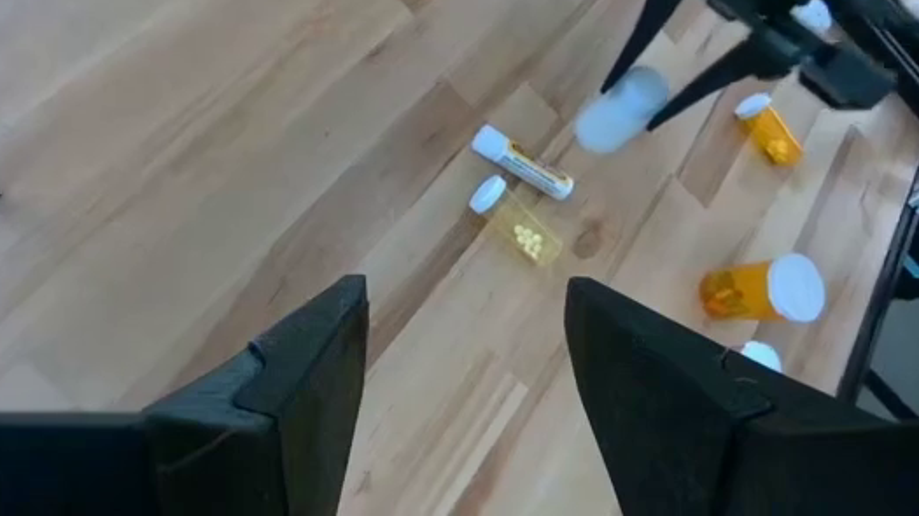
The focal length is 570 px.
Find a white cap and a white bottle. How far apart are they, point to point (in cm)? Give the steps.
White cap: pixel (797, 291), depth ≈ 37.2 cm
White bottle: pixel (622, 111), depth ≈ 36.1 cm
Gap in the image plane ≈ 16.8 cm
Depth gap = 37.2 - 36.1 = 1.1 cm
Straight-line distance = sqrt(gap in the image plane^2 + depth gap^2) = sqrt(16.8^2 + 1.1^2) = 16.8 cm
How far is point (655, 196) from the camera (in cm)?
42.9
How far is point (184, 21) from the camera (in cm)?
32.4
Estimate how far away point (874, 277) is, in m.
0.508
